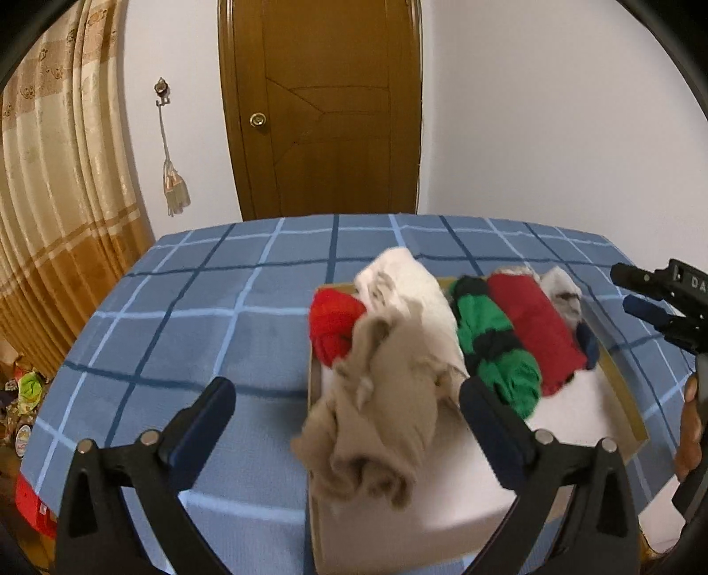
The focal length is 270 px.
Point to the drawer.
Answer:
[620, 389]

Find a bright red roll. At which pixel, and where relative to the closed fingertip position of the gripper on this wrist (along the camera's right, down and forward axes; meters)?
[332,327], offset (-0.011, -0.015, 0.086)

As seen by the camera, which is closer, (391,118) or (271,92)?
(271,92)

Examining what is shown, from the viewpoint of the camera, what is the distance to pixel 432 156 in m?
1.226

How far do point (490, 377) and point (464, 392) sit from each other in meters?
0.091

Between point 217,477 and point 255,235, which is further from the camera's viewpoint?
point 255,235

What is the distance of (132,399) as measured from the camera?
0.203m

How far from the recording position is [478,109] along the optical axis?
81.2cm

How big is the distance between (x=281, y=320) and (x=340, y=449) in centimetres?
18.7

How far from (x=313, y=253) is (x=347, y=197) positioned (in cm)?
94.7

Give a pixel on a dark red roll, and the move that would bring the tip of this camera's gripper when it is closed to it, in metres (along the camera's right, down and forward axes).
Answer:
(536, 327), offset (0.174, -0.012, 0.074)

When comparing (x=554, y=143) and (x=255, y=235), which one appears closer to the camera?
(x=255, y=235)

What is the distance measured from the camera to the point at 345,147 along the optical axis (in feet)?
3.541

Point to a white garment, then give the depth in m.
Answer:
[412, 287], 0.227 m

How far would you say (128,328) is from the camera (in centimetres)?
28.0

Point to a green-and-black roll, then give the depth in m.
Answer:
(491, 336), 0.198 m

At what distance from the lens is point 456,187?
1.135m

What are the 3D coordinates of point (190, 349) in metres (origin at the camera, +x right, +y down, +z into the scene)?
(-0.170, 0.051, 0.257)

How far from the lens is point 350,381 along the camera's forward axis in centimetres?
15.8

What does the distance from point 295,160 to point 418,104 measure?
0.670m

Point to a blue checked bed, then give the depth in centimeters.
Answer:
[177,336], 27.1 centimeters

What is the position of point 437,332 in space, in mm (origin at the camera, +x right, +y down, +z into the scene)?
(72, 24, 207)

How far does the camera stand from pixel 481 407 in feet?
0.271
